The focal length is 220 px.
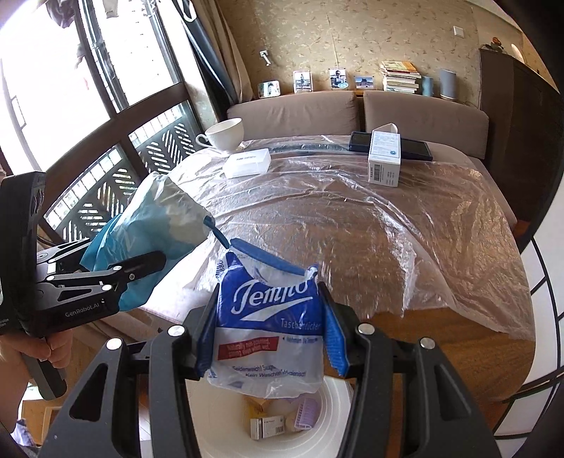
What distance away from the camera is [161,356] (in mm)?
59

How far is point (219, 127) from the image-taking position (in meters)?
0.458

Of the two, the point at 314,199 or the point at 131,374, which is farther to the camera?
the point at 314,199

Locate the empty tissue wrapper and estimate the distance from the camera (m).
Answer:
(267, 327), 0.090 m

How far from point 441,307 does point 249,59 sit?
1.849m

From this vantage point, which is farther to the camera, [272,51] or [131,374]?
[272,51]

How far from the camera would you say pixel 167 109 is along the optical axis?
117.1cm

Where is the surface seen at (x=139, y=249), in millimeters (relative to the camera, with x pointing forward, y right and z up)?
(154, -107, -9)

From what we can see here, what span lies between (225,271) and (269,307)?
0.030 meters

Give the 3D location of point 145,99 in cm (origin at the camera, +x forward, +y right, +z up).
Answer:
(99.1, -78.6, 86.5)

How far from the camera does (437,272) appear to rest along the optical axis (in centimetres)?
15.6

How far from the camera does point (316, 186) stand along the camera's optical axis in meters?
0.305

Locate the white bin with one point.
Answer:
(338,412)

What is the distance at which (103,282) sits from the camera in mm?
113

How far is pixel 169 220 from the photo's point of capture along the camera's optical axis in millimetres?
157

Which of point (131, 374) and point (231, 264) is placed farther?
point (231, 264)

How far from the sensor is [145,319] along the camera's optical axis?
32.67 inches

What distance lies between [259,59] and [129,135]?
1.102 metres

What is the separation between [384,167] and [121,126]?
4.281 ft
